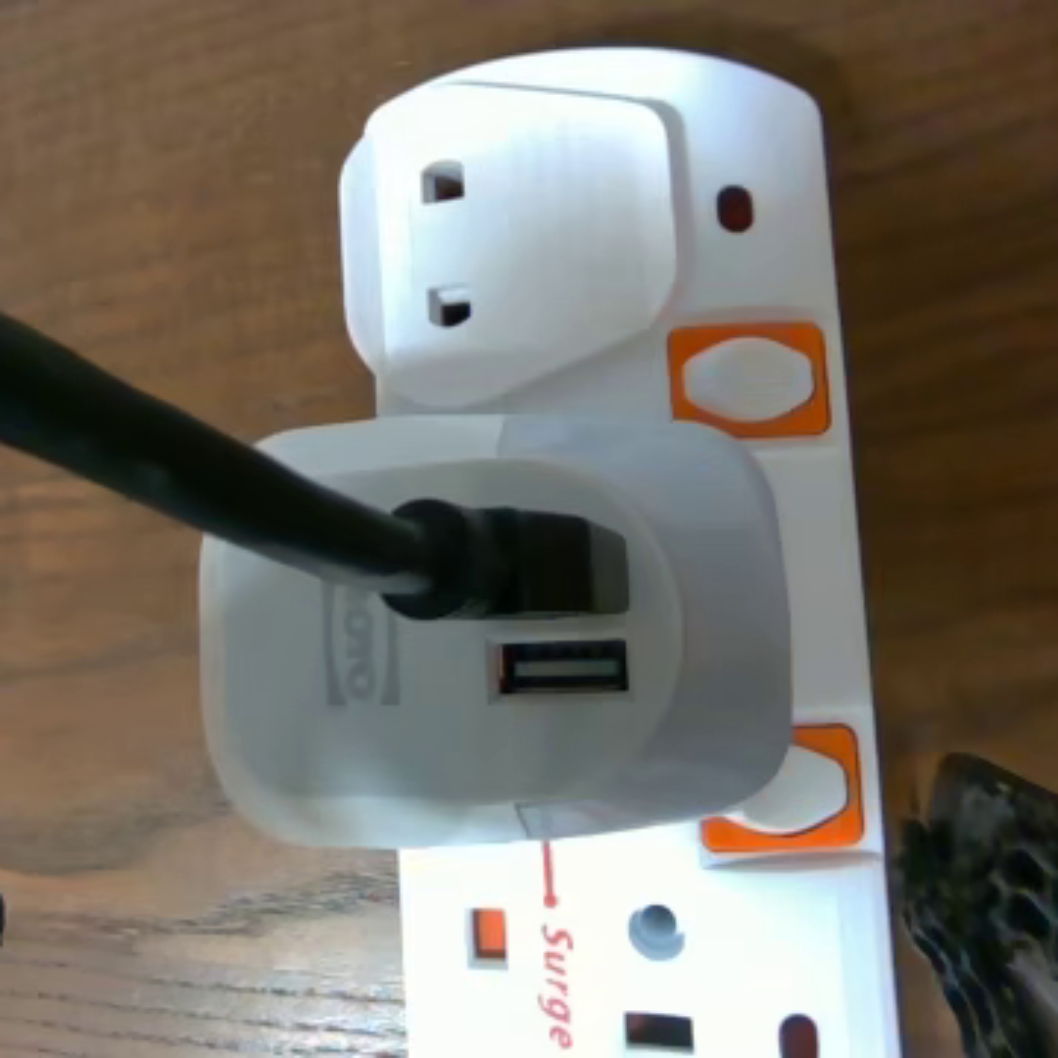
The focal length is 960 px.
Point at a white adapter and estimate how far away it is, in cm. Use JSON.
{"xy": [404, 733], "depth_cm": 10.3}
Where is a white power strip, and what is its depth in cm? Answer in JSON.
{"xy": [639, 941], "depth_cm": 12.8}
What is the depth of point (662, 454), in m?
0.102
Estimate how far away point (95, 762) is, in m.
0.181
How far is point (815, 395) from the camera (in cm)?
12.7
